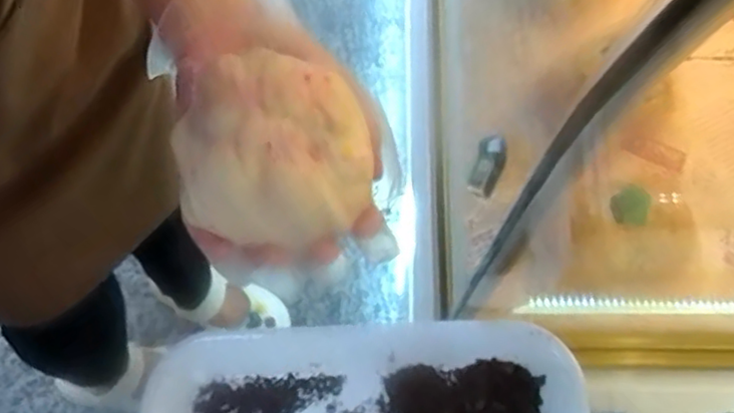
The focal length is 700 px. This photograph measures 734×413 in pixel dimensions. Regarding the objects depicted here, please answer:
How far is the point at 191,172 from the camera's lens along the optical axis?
12.24 inches

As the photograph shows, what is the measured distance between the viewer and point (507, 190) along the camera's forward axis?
737 mm

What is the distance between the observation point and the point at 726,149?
68.7 centimetres

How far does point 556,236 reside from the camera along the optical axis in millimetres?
578

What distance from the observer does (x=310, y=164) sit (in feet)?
1.018

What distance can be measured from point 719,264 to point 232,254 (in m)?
0.511

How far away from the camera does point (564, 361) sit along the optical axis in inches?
18.08

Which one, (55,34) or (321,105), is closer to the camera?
(321,105)

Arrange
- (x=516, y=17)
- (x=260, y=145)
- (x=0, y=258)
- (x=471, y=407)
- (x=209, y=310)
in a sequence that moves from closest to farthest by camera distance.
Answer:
(x=260, y=145) < (x=471, y=407) < (x=0, y=258) < (x=516, y=17) < (x=209, y=310)

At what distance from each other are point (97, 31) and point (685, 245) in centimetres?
52.1

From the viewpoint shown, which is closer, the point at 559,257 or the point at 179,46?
the point at 179,46

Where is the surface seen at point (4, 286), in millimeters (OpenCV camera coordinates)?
(-305, 67, 585)

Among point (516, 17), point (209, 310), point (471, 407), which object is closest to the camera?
point (471, 407)

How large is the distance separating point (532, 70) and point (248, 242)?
0.493m

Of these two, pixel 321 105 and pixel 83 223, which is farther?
pixel 83 223

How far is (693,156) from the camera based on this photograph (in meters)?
0.695

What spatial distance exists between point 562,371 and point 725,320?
265 millimetres

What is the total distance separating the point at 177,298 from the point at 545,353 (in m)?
0.783

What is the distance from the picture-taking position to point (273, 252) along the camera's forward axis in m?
0.315

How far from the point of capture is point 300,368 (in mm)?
473

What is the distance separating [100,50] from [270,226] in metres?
0.352

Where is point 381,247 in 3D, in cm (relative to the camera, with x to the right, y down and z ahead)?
(0.7, 1.9, 32.1)

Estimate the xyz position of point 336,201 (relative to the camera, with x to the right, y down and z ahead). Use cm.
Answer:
(-1.4, -0.2, 31.6)
